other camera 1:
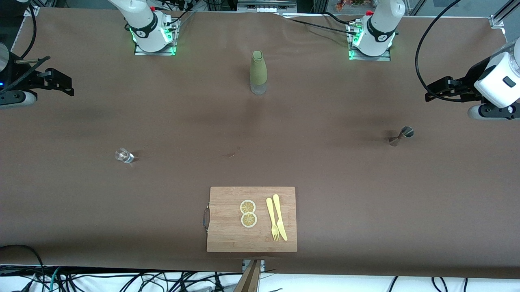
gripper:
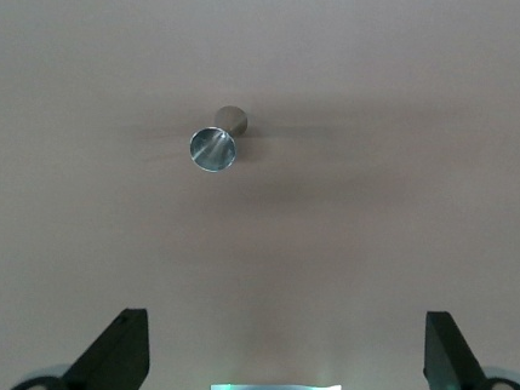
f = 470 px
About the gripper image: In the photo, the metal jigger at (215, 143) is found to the left of the gripper.
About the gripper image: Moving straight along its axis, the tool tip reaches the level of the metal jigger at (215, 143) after 31.5 cm.
